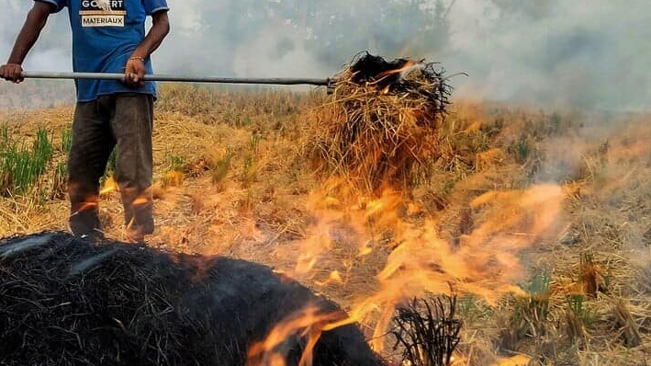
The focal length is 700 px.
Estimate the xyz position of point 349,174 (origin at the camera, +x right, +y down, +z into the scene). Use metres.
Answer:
(0.12, -0.05, 3.59)

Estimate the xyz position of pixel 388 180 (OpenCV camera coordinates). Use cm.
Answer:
(33, -1, 365)

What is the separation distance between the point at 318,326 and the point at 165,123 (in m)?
7.30

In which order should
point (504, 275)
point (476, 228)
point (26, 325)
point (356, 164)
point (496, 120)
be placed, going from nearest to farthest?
point (26, 325) → point (356, 164) → point (504, 275) → point (476, 228) → point (496, 120)

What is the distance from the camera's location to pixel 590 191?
19.7 ft

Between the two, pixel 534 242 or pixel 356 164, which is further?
pixel 534 242

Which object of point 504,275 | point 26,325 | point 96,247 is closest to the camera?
point 26,325

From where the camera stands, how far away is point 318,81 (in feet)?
11.8

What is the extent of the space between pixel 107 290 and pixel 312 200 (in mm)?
1908

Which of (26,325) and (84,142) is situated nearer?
(26,325)

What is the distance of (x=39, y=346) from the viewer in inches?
82.1

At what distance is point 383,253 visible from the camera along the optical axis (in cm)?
510

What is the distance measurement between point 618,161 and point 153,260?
18.5 feet

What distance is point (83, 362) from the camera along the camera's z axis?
2082 mm

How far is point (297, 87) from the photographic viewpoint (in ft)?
53.4

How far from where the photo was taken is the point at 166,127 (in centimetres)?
924

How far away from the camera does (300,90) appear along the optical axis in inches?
608

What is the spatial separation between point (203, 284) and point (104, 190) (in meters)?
3.29

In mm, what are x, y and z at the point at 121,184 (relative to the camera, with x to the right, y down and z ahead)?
(-1132, 6, 3937)

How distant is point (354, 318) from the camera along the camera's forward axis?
9.00 ft

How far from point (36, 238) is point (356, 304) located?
1.63 metres

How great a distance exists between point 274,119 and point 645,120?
5227 millimetres

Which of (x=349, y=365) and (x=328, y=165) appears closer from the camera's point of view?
(x=349, y=365)
